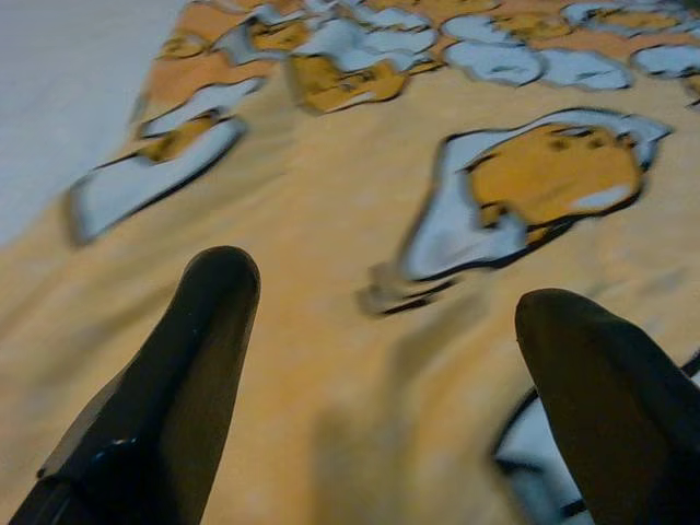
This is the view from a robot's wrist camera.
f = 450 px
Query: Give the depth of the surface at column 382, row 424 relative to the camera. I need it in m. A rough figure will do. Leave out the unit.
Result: 0.17
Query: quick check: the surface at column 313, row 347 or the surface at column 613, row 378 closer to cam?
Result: surface at column 613, row 378
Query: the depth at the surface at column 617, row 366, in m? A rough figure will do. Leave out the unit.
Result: 0.07
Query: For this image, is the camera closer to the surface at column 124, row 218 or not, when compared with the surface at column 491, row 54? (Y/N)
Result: Y
